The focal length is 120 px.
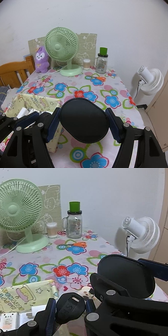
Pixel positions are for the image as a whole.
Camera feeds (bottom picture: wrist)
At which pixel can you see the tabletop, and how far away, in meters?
(49, 260), 0.440 meters

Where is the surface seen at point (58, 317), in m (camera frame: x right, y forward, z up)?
(-0.025, 0.103, -0.066)

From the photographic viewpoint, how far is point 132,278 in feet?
0.411

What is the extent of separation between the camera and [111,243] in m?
0.955

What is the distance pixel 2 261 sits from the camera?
425 mm

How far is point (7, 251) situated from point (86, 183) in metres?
0.585

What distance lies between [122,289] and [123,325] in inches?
1.29

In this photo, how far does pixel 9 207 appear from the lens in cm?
32.5

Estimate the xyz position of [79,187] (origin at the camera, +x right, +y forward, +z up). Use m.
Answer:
(-0.016, 0.622, 0.384)

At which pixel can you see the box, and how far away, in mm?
(10, 296), 195 mm

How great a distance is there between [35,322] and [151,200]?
1.242 m

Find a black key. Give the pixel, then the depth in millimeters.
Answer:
(70, 308), 110 millimeters

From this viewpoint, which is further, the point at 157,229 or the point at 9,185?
the point at 157,229

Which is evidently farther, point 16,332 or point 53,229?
point 53,229

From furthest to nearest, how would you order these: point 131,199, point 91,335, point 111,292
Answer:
1. point 131,199
2. point 111,292
3. point 91,335

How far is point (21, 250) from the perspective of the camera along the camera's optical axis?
0.484 metres

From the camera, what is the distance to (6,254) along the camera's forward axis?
474 mm

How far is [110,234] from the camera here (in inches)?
35.57

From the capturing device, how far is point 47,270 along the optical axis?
387mm

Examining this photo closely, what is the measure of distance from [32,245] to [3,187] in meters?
0.292
